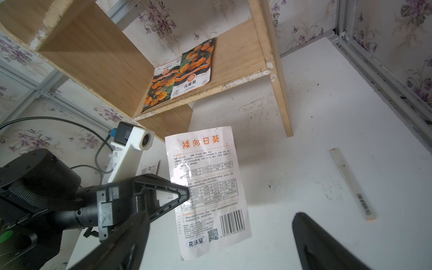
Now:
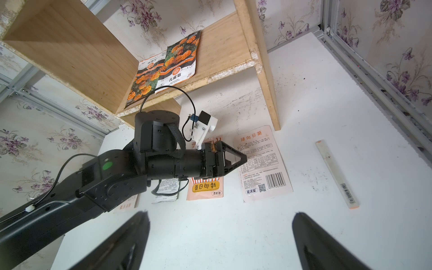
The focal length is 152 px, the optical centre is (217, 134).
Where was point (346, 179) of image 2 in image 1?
[362, 189]
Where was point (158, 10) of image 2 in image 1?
[174, 18]
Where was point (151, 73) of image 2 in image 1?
[166, 79]
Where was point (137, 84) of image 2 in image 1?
[153, 90]
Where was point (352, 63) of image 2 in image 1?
[370, 69]
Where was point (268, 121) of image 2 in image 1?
[281, 127]
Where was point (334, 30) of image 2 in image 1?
[349, 35]
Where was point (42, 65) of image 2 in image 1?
[70, 73]
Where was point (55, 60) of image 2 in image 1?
[81, 68]
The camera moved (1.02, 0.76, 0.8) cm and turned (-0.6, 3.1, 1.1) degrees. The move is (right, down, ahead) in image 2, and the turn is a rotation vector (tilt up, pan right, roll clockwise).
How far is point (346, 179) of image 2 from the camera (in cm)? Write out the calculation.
Same point in image 1: (362, 189)
Lens distortion: small
Corrected for the turn = (362, 189) rotated by (0.6, -3.1, -1.1) degrees = (348, 182)
Disparity in y = 182 - 179 = 3 px, too small to triangulate
Depth by eye ≈ 28.7 cm
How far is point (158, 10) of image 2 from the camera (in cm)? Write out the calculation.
Same point in image 1: (174, 18)
Lens distortion: small, but non-square pixels can throw off triangulation
Depth by eye ≈ 50.4 cm
